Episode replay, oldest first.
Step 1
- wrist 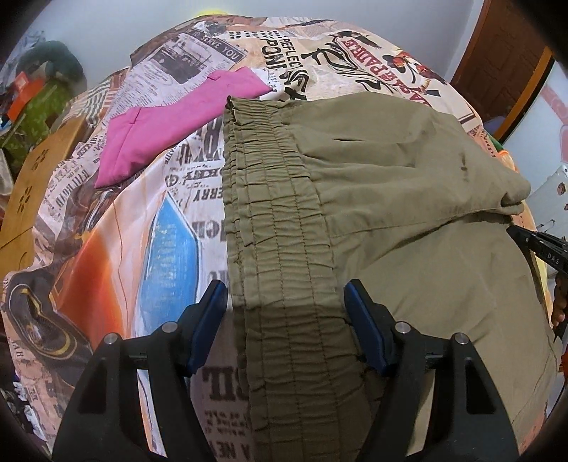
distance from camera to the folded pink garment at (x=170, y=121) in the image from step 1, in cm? 22.2 cm.
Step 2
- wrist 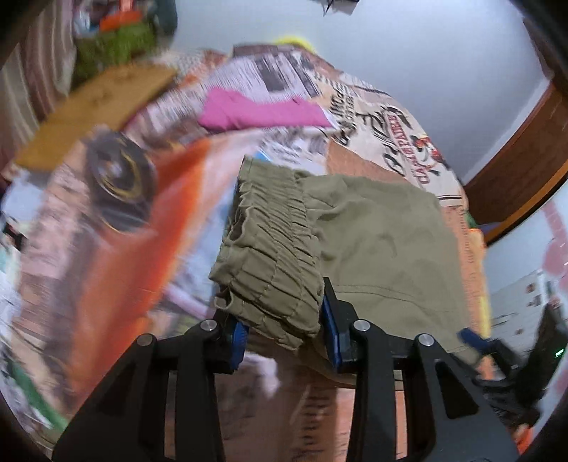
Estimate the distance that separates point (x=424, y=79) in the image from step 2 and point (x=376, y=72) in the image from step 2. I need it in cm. 39.5 cm.
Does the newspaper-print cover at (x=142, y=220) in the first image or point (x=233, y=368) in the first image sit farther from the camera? The newspaper-print cover at (x=142, y=220) in the first image.
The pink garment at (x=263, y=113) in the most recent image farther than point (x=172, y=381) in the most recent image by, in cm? 29.4 cm.
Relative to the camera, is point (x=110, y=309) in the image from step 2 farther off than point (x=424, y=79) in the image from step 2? No.
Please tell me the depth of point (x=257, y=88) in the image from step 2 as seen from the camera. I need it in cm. 48.2 cm.
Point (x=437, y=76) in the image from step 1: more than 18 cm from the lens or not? Yes.
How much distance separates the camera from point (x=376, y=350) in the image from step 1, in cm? 6.8 cm.
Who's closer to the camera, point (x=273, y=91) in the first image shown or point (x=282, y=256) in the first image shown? Point (x=282, y=256) in the first image shown.
